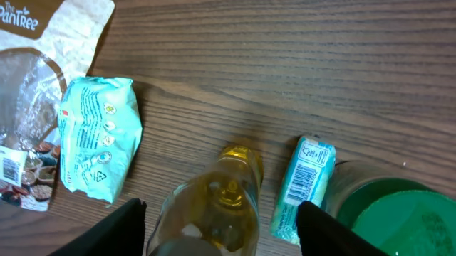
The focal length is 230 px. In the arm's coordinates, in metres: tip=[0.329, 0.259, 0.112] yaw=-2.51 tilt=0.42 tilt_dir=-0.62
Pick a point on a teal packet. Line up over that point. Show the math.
Teal packet: pixel (311, 166)
Spot straight below the gripper: (244, 160)
Offset right in the picture ~ 0.048 m
Offset up in the picture ~ 0.007 m, after correcting for the viewing angle (in raw pixels, the point is below the landing spot)
Picture right, in the arm's axes = (cos(yaw), sin(yaw)) = (cos(-2.51), sin(-2.51)) = (-0.807, -0.590)
Picture up, in the arm's axes = (-sin(yaw), cos(yaw)) = (0.590, -0.807)
Move = offset right * picture right + offset up * picture up = 0.048 * (-0.807, -0.590) + 0.007 * (0.590, -0.807) = (-0.035, -0.034) m
Goal = tip + move = (0.329, 0.259) + (-0.035, -0.034) = (0.294, 0.225) m
Length of the move = sqrt((-0.035)**2 + (-0.034)**2) = 0.049 m
Lined up before moving (within 0.02 m)? 0.049 >= 0.02, so no
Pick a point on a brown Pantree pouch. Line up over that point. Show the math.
Brown Pantree pouch: pixel (51, 28)
Spot straight below the gripper: (244, 160)
Offset right in the picture ~ -0.180 m
Offset up in the picture ~ 0.122 m
Picture right, in the arm's axes = (cos(yaw), sin(yaw)) = (cos(-2.51), sin(-2.51)) = (-0.807, -0.590)
Picture up, in the arm's axes = (-sin(yaw), cos(yaw)) = (0.590, -0.807)
Move = offset right * picture right + offset up * picture up = -0.180 * (-0.807, -0.590) + 0.122 * (0.590, -0.807) = (0.217, 0.008) m
Goal = tip + move = (0.329, 0.259) + (0.217, 0.008) = (0.546, 0.267) m
Length of the move = sqrt(0.217**2 + 0.008**2) = 0.217 m
Lined up before moving (within 0.02 m)? 0.217 >= 0.02, so no
